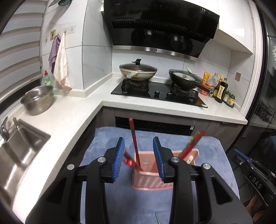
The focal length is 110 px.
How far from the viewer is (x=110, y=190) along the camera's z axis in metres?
0.270

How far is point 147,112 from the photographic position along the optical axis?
2.239 feet

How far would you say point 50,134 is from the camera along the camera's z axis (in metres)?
0.347

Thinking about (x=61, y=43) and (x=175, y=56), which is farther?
(x=175, y=56)

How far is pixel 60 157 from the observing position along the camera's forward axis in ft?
0.922

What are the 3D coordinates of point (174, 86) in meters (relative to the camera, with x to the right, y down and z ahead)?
(0.338, -0.237, 0.947)

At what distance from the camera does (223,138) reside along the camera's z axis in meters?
0.753

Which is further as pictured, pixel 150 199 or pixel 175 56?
pixel 175 56

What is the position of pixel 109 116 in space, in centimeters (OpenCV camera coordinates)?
(-20.2, 3.1, 73.1)

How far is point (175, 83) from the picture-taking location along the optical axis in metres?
0.846

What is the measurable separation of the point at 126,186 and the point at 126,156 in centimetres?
22.0

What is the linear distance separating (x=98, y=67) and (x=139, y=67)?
1.125ft

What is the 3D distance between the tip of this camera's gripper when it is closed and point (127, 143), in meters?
0.343

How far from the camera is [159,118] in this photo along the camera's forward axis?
69.5 cm

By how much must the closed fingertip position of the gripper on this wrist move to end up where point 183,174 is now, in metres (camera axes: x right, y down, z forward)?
(0.031, 0.008, -0.071)

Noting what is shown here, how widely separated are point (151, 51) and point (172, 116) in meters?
0.678

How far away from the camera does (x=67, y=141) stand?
13.44 inches

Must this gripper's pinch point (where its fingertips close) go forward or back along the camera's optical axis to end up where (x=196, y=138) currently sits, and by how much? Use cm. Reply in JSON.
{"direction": "forward", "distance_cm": 11.0}

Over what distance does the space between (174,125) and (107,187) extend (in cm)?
59.8

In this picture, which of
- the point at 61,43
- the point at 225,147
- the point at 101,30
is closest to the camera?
the point at 61,43

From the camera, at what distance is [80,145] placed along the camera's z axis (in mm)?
435

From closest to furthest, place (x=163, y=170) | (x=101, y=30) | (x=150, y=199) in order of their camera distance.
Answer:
(x=163, y=170), (x=150, y=199), (x=101, y=30)

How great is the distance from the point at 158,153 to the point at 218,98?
3.723 ft

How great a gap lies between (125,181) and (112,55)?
115.2 cm

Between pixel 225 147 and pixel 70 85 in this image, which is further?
pixel 225 147

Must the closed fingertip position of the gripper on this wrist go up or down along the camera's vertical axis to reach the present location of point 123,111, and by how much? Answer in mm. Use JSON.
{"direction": "up", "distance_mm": 35}

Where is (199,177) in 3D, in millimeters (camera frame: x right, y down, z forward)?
(47, 50, 60)
